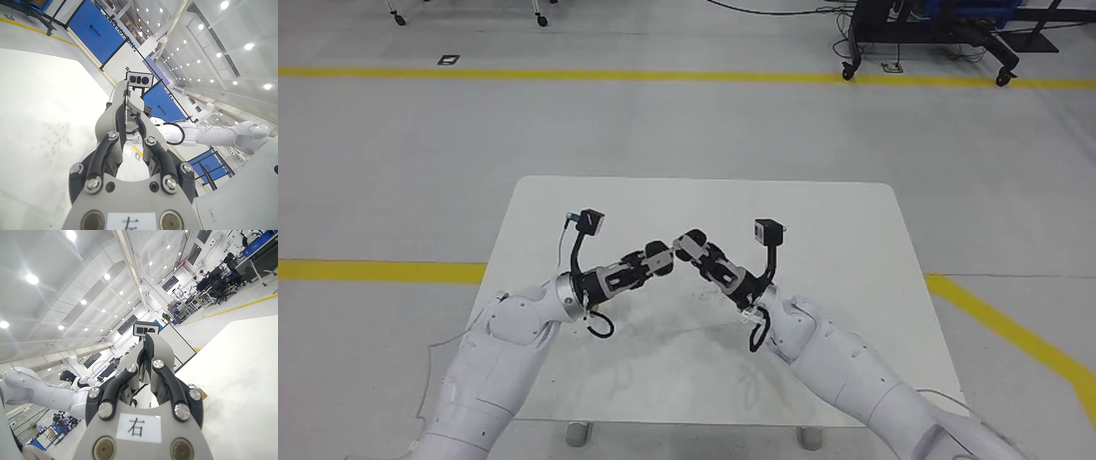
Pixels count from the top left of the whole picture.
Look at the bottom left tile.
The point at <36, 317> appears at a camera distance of 3.54 meters.
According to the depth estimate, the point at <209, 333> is 2.39 meters from the camera.
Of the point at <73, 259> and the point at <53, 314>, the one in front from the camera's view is the point at <73, 259>.
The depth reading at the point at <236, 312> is 2.06 meters.
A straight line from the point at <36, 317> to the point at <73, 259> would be 2.44 meters long.
